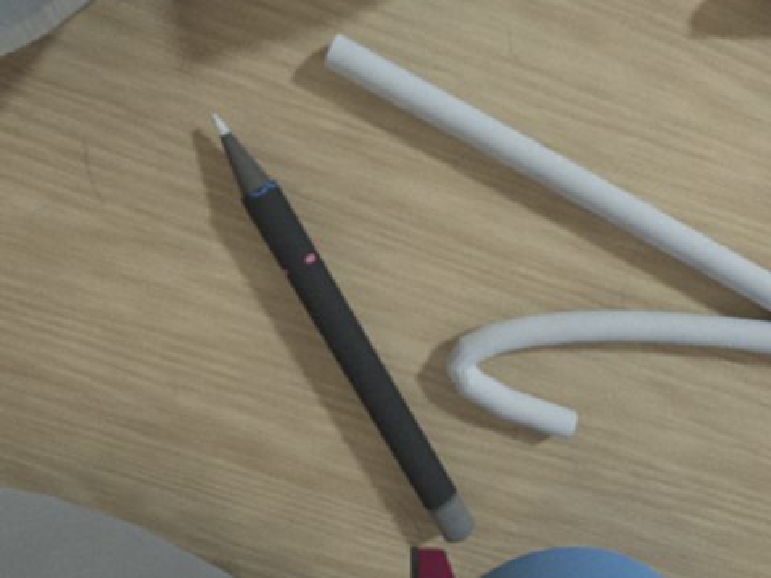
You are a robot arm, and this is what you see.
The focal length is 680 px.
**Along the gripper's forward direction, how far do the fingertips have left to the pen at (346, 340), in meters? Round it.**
It's 0.03 meters.

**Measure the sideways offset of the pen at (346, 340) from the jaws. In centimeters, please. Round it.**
2 centimeters to the right to line up with the pen at (346, 340).

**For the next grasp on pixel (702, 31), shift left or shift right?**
Right!

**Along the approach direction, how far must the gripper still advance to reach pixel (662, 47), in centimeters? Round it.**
4 centimeters from the fingertips.

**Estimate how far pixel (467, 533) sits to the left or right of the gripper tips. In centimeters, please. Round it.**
Estimate: 5 centimeters to the right.

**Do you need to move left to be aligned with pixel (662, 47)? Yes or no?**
No

